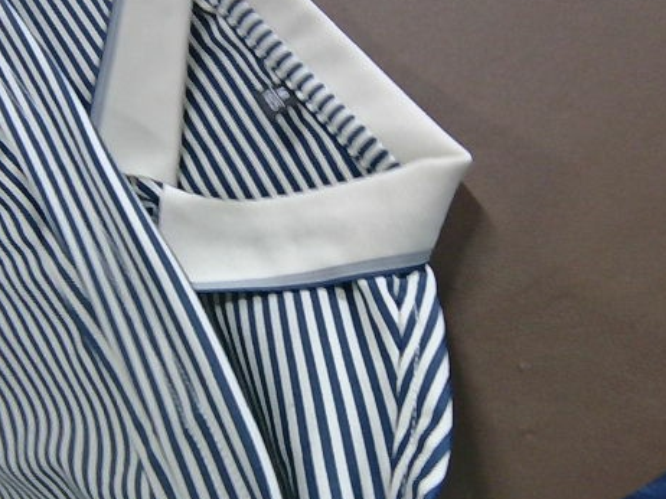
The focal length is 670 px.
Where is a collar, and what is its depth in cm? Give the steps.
Pixel: (376, 222)
Edge pixels: (160, 230), (347, 37)
Size in pixels = √((347 - 160)² + (230 - 37)²) = 269 px
True size ≈ 9.4 cm
Depth = focal length · true size / size in pixels = 670 · 9.4 / 269 = 23.4 cm
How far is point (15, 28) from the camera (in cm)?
27.8
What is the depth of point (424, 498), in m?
0.180
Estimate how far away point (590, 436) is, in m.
0.221
